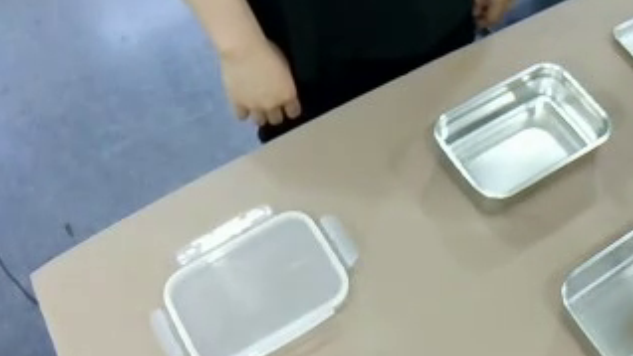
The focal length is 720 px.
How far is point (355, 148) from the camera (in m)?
0.85
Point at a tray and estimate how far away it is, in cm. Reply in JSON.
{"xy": [534, 124], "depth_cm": 86.7}
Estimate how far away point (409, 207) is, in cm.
81.4
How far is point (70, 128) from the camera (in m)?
1.97
